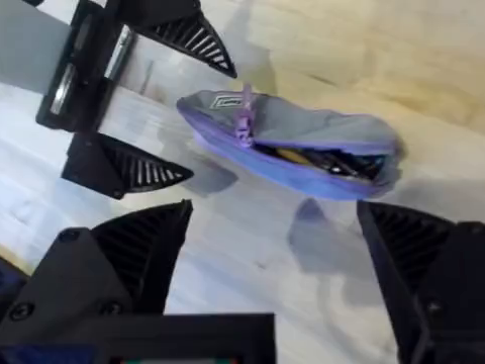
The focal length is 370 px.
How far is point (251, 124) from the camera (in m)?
0.32
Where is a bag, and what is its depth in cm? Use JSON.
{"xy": [324, 152], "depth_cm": 31.4}
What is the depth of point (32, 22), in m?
0.25
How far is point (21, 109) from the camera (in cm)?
52.9
